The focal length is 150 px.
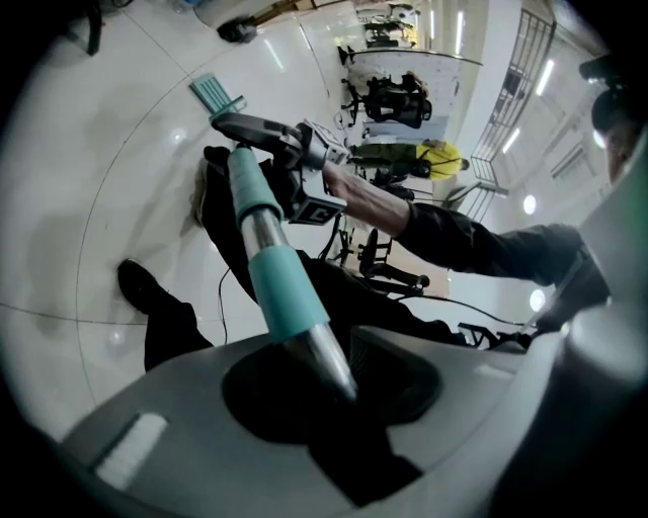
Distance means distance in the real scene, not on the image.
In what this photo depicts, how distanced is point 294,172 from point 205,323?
626 millimetres

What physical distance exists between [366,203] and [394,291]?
194.7cm

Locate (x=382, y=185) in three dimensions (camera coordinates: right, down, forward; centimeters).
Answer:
(110.3, -141.9, 270.0)

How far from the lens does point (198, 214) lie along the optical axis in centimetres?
37.7

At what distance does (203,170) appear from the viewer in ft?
1.223

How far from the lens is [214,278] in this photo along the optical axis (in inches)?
19.65

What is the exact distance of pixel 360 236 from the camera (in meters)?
2.481

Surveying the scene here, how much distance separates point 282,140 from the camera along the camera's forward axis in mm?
153

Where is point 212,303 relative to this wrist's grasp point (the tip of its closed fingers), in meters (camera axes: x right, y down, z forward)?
(-0.444, 0.118, 0.388)

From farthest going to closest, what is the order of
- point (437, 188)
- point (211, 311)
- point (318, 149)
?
point (437, 188)
point (211, 311)
point (318, 149)

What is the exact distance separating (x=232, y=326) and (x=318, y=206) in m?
0.686

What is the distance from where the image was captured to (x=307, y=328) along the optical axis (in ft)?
0.232

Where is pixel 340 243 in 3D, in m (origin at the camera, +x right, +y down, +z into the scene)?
(0.199, -0.198, 1.962)

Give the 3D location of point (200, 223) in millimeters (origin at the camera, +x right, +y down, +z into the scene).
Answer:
(-407, -117, 413)

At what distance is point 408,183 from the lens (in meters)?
3.143

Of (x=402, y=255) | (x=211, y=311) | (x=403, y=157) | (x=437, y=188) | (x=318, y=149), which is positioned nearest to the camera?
(x=318, y=149)

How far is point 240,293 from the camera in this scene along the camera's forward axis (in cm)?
62.5

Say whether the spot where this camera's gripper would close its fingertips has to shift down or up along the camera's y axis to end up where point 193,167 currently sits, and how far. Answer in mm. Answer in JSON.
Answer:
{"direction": "up", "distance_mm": 337}

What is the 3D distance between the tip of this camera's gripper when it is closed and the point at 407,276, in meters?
1.619

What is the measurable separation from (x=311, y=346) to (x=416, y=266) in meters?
2.561

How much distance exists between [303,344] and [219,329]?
0.679 m

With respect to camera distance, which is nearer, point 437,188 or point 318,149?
point 318,149

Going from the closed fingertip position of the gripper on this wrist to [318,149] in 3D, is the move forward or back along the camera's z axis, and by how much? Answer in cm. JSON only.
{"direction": "forward", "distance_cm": 6.1}

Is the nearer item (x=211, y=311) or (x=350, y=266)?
(x=211, y=311)

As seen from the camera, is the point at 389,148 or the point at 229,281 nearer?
the point at 229,281

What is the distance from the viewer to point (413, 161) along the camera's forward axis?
1.407 meters

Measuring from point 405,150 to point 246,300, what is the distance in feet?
6.718
